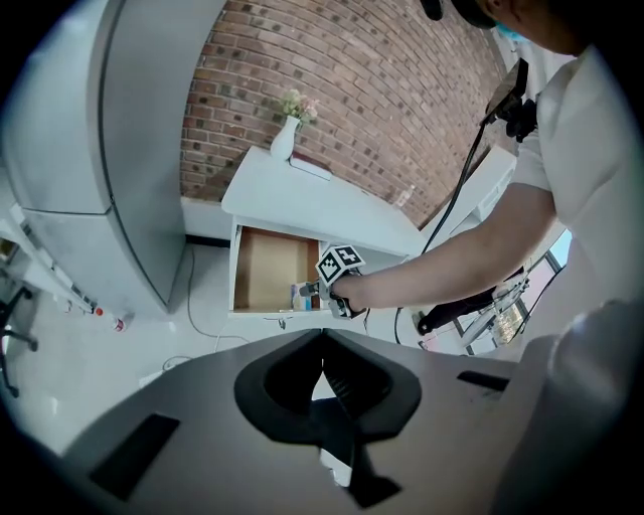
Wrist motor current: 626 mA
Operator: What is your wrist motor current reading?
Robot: My wrist motor current reads 626 mA.
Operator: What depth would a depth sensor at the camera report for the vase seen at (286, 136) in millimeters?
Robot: 596 millimeters
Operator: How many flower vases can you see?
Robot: One
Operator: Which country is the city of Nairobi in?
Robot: Kenya
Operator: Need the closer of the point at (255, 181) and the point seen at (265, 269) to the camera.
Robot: the point at (255, 181)
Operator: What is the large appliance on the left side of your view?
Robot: A fridge
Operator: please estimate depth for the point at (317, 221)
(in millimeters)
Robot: 443 millimeters
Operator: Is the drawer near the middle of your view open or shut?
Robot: Open
